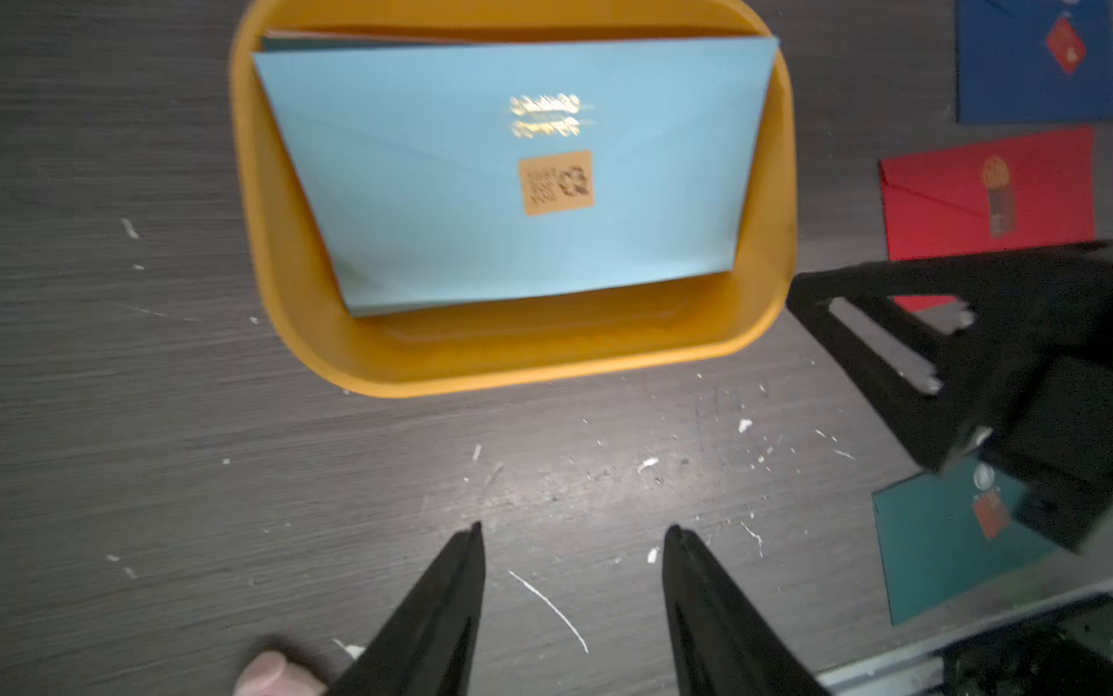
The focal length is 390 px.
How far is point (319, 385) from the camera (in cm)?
21.6
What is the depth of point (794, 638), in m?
0.29
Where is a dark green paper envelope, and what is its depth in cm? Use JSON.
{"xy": [941, 557], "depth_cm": 31.7}
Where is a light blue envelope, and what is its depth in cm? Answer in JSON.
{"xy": [396, 122], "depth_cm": 15.6}
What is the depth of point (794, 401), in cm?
28.0
